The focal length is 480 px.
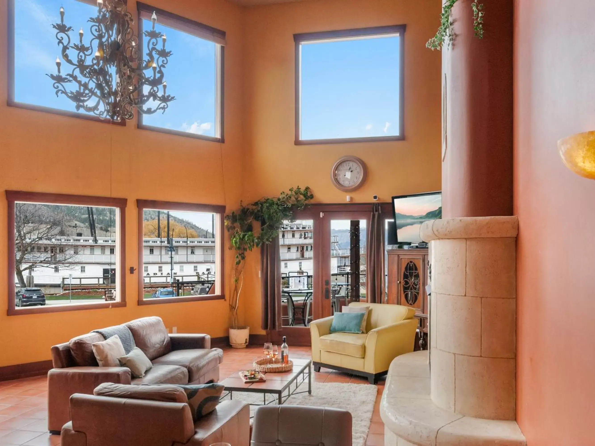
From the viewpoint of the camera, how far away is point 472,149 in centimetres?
311

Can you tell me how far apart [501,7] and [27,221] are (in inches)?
237

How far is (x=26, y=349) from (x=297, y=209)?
14.2 feet

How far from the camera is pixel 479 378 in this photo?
2920 millimetres

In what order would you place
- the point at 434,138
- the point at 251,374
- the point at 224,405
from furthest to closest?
1. the point at 434,138
2. the point at 251,374
3. the point at 224,405

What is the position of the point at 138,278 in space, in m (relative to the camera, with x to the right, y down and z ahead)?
(-2.36, 0.83, 7.15)

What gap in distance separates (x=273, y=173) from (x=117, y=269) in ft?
9.71

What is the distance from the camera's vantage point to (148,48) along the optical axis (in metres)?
3.95

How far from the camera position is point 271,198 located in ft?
26.7

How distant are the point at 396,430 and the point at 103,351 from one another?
2.68m

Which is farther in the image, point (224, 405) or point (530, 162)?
point (224, 405)

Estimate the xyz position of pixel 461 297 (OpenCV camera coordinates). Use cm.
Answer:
(104, 47, 301)

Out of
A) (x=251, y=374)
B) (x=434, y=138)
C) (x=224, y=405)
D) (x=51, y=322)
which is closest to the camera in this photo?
(x=224, y=405)

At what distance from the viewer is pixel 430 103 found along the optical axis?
7.63 meters

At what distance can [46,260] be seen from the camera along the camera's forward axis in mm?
6512

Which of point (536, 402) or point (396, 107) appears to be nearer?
point (536, 402)

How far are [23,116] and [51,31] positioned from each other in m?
1.30

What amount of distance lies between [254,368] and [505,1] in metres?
3.87

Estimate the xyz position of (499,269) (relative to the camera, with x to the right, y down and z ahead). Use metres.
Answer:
(1.22, 0.28, 2.86)

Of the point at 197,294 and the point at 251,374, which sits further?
the point at 197,294

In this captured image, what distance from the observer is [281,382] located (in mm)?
4516

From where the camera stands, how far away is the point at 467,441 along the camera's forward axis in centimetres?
270

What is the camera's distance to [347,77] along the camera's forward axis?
8094 millimetres
